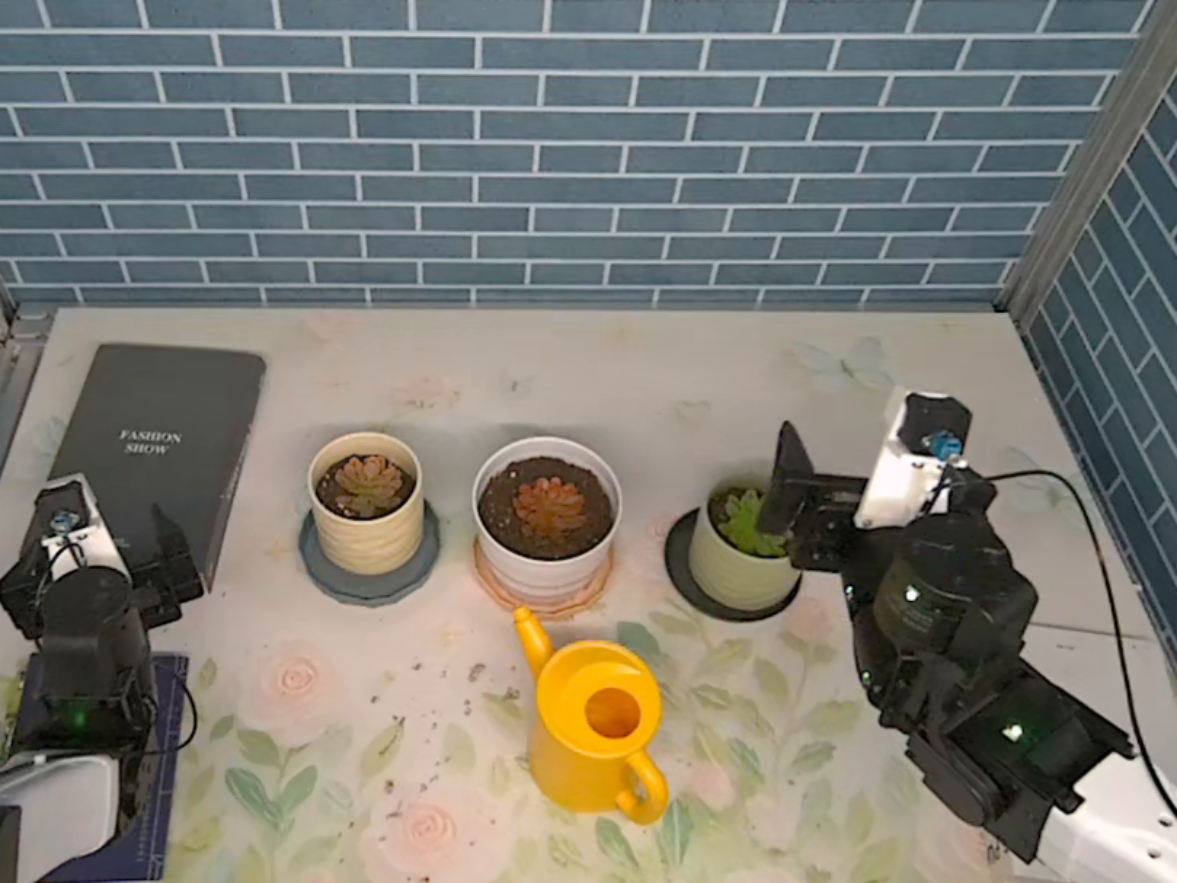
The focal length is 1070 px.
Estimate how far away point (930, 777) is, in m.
0.58
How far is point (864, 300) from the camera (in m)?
1.28
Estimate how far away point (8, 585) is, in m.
0.81
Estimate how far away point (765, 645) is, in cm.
97.6
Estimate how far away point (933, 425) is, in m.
0.61
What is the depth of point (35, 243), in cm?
119.5
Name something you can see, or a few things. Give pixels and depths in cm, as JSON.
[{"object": "yellow watering can", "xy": [598, 701], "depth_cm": 81.2}, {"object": "dark green saucer", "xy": [675, 549], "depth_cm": 102.2}, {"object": "pink-green succulent", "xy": [358, 485], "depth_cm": 96.8}, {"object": "cream ribbed plant pot", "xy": [365, 486], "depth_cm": 96.7}, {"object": "white plant pot", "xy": [547, 505], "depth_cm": 93.6}, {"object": "red succulent", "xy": [553, 506], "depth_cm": 93.5}]
